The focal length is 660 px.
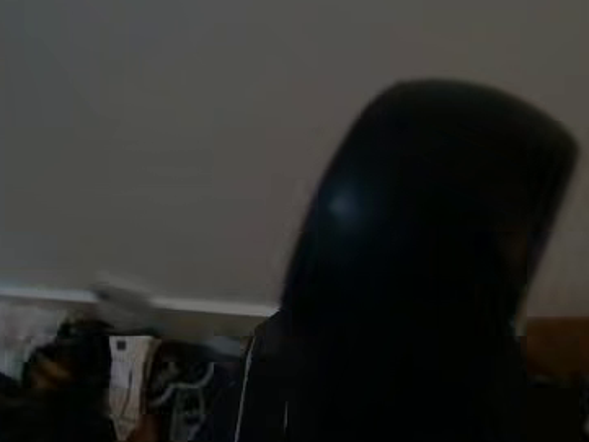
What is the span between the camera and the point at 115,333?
0.859 meters

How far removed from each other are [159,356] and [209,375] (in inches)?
3.25

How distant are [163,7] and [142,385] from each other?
0.483m

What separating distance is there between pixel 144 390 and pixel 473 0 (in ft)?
1.970

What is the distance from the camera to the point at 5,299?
918 millimetres

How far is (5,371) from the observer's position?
854mm

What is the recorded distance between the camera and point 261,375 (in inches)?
3.25

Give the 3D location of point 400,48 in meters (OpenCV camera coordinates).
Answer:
(0.078, -0.128, 0.485)

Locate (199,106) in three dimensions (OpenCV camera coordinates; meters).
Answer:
(-0.082, -0.099, 0.578)

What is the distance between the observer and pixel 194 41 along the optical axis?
528mm

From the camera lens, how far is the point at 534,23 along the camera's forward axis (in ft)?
1.457

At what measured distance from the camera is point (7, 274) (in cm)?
89.6

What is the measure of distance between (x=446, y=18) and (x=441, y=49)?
25 mm

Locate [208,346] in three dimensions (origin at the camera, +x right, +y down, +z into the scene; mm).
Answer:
(-110, 158, 852)

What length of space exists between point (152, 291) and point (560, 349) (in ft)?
1.561

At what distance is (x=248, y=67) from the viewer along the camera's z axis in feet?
1.749

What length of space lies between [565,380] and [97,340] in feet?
1.783

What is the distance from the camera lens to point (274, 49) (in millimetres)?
514
